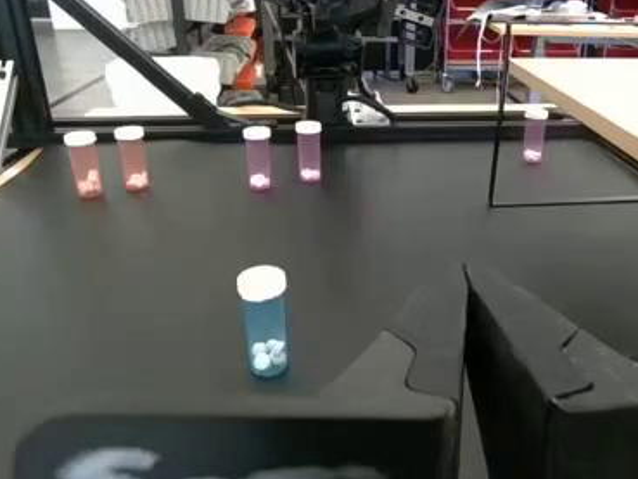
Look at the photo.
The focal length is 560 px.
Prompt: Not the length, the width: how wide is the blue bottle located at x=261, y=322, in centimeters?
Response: roughly 2.3 centimeters

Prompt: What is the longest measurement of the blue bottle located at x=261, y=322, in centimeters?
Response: roughly 6.6 centimeters

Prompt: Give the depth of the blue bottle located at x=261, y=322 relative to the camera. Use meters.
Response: roughly 0.313 meters

